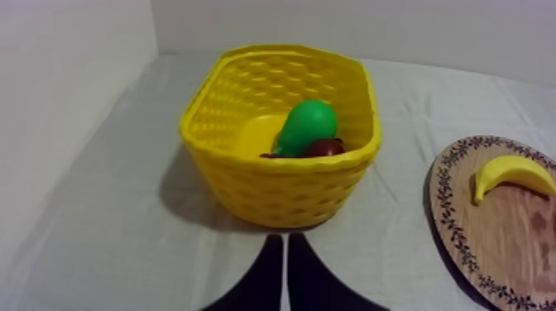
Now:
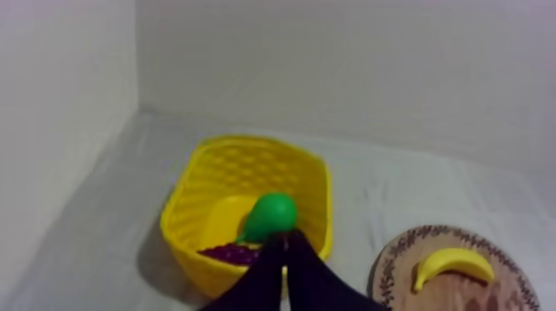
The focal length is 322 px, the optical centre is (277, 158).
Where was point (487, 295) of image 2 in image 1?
[551, 210]
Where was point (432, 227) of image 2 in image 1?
[483, 138]
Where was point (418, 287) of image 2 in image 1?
[479, 197]
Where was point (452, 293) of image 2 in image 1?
[515, 206]
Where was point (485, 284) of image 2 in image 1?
[546, 198]
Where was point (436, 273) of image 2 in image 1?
[496, 183]
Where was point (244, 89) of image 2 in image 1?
[266, 16]
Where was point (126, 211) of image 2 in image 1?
[147, 144]
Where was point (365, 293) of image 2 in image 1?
[421, 206]
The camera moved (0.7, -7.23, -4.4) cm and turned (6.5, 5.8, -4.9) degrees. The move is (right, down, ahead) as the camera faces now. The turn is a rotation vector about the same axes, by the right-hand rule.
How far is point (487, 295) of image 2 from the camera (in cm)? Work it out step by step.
In image 1: (551, 210)
Lens distortion: too large to triangulate
Depth by eye ≈ 37.4 cm
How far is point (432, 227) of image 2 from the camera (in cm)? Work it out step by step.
In image 1: (483, 138)
Lens distortion: too large to triangulate
Depth by eye ≈ 48.5 cm
